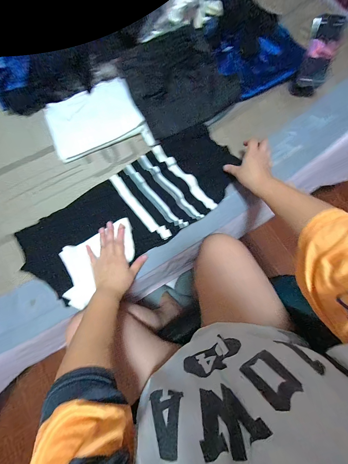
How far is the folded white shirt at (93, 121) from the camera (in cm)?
60.6
